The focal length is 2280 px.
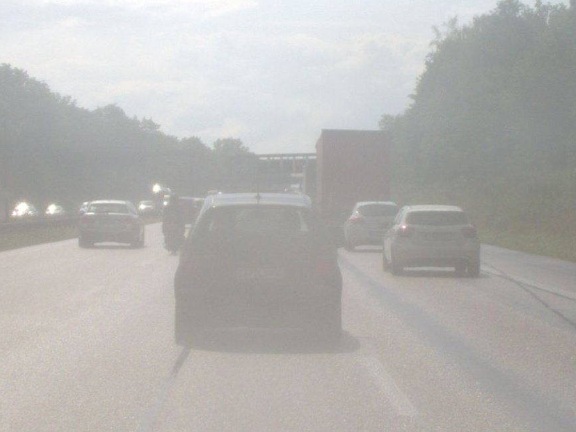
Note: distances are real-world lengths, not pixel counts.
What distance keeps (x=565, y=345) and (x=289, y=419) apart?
8417 millimetres

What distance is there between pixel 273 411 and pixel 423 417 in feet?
3.70

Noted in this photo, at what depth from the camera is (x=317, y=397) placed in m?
17.5

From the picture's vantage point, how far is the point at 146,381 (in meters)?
18.3

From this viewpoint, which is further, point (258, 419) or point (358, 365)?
point (358, 365)

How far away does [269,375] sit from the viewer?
63.6ft

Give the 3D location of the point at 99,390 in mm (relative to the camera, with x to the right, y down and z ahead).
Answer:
(-1463, 1343, 17730)

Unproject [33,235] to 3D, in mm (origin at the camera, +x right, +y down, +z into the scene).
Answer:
(-7764, 571, 69445)

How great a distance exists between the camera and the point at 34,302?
103 feet

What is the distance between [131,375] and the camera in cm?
1918

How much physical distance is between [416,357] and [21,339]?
4651 millimetres

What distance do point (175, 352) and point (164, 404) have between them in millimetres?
5198

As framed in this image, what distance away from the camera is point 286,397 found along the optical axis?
56.5 ft

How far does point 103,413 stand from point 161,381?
9.23 feet

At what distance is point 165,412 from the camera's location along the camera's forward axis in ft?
53.1

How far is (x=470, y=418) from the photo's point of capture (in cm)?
1566

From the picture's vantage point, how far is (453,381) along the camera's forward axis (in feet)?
61.2

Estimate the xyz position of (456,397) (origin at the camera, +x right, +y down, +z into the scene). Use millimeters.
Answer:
(1269, 1359, 17245)

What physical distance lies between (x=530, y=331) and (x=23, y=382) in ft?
29.4
